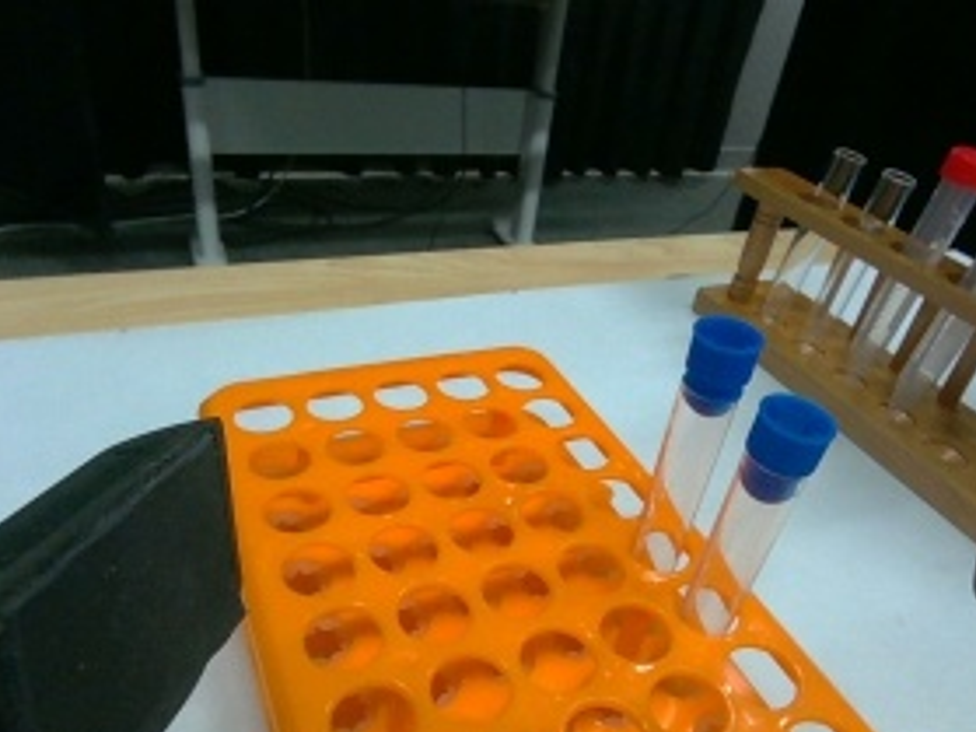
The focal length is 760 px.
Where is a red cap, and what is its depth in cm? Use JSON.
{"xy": [970, 166], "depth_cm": 30.3}
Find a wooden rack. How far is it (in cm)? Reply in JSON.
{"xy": [939, 446], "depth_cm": 34.8}
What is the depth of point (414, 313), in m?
0.40
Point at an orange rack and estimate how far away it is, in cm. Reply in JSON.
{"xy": [501, 698], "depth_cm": 17.2}
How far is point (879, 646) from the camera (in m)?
0.26
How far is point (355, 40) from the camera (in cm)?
181.2
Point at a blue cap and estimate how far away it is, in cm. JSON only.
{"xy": [729, 341], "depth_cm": 17.6}
